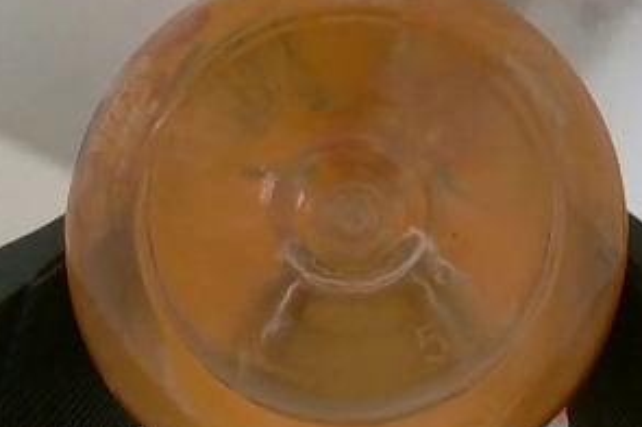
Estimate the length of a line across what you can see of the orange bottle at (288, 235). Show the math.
Real size ≈ 6.2 cm
Edges: (68, 235), (625, 235)
Size in the image = 625 - 68 = 557 px
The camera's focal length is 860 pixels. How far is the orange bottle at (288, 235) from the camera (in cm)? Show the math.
Distance from the camera = focal length · real size / size in the image = 860 · 6.2 / 557 = 9.6 cm
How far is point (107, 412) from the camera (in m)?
0.111
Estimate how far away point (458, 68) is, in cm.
9.7
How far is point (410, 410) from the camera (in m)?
0.088
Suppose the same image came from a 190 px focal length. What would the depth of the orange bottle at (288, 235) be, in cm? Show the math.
Distance from the camera = focal length · real size / size in the image = 190 · 6.2 / 557 = 2.1 cm
